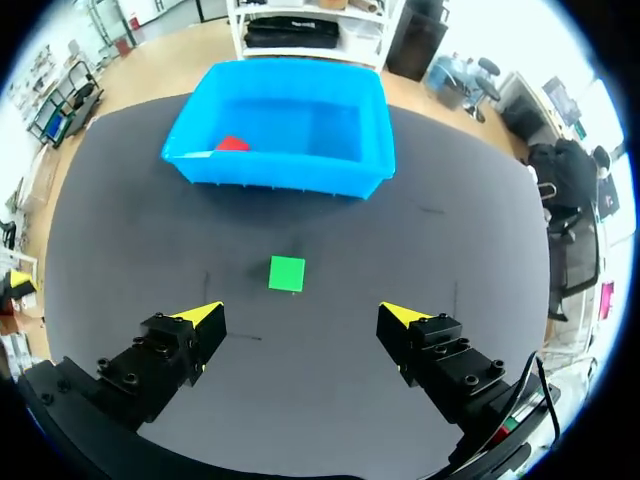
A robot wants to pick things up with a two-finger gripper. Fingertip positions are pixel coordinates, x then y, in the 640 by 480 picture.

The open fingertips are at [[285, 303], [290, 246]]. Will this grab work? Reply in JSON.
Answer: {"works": true}

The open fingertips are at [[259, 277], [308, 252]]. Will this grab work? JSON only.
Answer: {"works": true}

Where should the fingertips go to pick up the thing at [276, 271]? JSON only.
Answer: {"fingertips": [[261, 272], [314, 276]]}

